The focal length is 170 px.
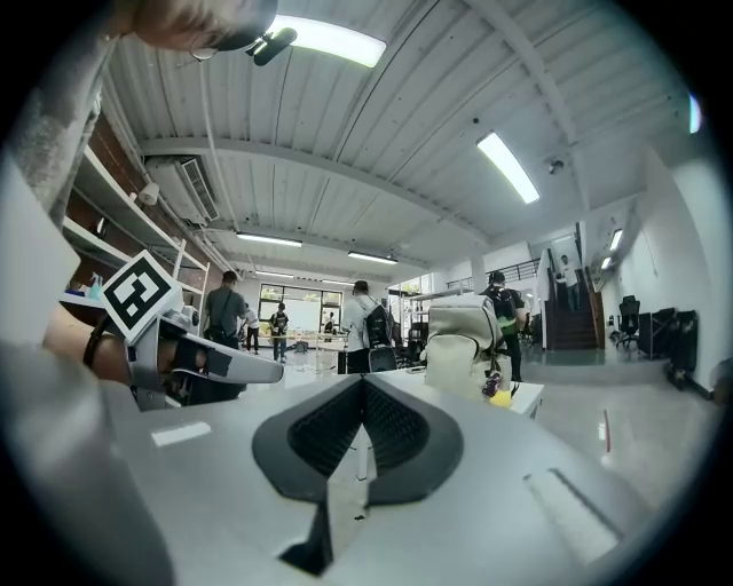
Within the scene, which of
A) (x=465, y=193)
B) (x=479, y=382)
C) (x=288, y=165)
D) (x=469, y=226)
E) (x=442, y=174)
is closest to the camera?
(x=479, y=382)

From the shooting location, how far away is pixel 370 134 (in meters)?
1.395

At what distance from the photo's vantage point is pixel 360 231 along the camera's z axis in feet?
11.018

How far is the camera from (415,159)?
1678 millimetres

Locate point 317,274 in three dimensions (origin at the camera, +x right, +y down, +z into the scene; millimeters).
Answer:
(-1271, -455, 4653)

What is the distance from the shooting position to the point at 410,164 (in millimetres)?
1754

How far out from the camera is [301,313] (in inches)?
178.56

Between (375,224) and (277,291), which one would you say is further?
(277,291)

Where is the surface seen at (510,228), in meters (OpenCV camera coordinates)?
(2.941, -1.254, 2.738)

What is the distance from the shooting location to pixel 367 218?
2.899 metres

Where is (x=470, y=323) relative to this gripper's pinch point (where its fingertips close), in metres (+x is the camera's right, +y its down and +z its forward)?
(0.400, 0.068, 0.466)

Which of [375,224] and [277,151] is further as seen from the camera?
[375,224]

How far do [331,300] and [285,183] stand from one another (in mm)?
3193

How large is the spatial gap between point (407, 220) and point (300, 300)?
3372 millimetres

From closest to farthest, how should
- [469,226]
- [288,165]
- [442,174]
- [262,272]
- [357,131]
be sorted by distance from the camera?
1. [357,131]
2. [288,165]
3. [442,174]
4. [469,226]
5. [262,272]

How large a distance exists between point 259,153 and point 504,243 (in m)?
4.277

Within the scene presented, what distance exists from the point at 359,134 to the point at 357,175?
0.498 meters

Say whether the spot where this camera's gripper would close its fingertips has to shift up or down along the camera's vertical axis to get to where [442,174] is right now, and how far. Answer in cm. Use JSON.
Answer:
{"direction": "up", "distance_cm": 153.3}

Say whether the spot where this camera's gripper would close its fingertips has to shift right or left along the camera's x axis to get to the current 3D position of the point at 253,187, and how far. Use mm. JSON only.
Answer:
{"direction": "left", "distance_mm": 1590}

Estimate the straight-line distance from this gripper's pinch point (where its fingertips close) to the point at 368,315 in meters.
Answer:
1.745

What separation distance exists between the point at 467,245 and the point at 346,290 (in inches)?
131.99

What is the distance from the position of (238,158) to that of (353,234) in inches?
93.54

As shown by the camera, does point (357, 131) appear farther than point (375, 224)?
No

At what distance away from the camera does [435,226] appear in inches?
116.74

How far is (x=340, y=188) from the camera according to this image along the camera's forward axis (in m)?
2.206

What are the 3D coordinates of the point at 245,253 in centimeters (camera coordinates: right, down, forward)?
(-327.5, -103.0, 418.4)

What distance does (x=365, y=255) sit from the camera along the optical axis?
3.569m
